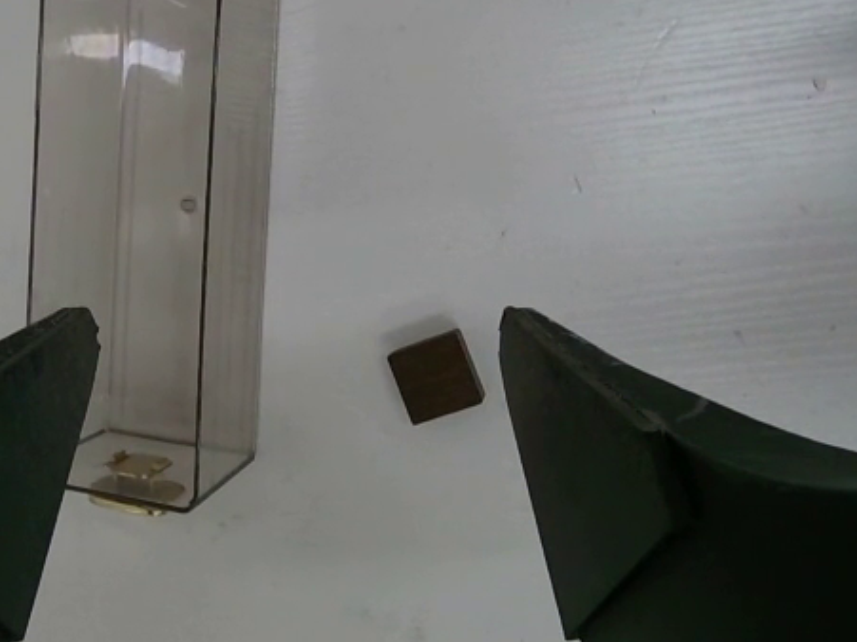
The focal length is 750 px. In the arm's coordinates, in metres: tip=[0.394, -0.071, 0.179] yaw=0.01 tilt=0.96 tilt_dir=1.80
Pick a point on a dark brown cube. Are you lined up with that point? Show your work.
Dark brown cube: at (432, 369)
Going straight down, the gripper lands at: (426, 296)
Offset right in the picture ≈ 0.004 m
Offset up in the picture ≈ -0.028 m
Picture right, in the arm's axes = (cos(yaw), sin(yaw)) = (cos(0.01), sin(0.01)) = (1.000, 0.010)
Picture up, in the arm's axes = (-sin(yaw), cos(yaw)) = (-0.010, 1.000)
Move = offset right × picture right + offset up × picture up = 0.004 × (1.000, 0.010) + (-0.028) × (-0.010, 1.000) = (0.004, -0.028) m
Target = tip + move = (0.394, -0.071) + (0.004, -0.028) = (0.398, -0.099) m
Distance to move = √(0.004² + (-0.028)²) = 0.028 m
Lined up (within 0.02 m)? 0.028 ≥ 0.02, so no
